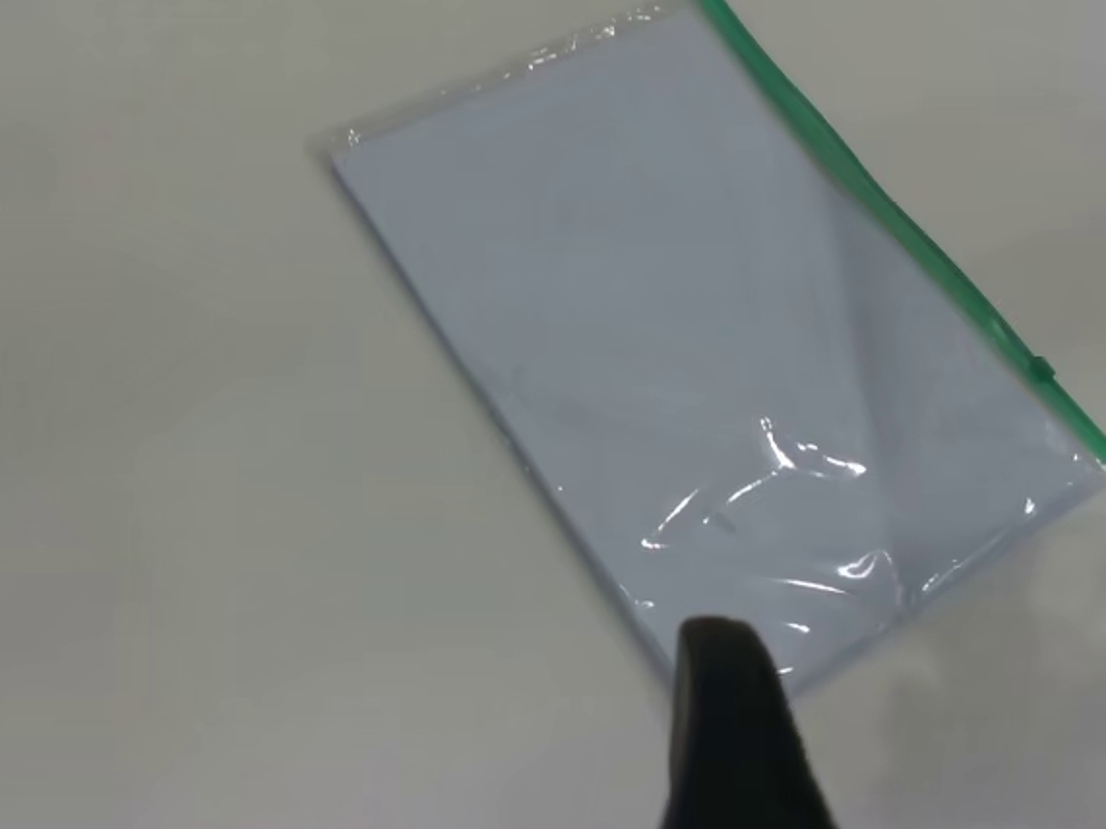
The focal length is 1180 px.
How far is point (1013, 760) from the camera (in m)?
0.49
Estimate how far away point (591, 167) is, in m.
0.56
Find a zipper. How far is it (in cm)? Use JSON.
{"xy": [880, 210], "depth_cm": 57.3}
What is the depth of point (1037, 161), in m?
0.61
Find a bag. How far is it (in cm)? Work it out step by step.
Location: (700, 322)
Edge pixels: (539, 51), (921, 608)
Size in pixels = √((921 − 539)² + (608 − 51)²) = 675 px
Physical size ≈ 31.0 cm
Depth = focal length × physical size / size in pixels = 1180 × 31.0 / 675 = 54.2 cm
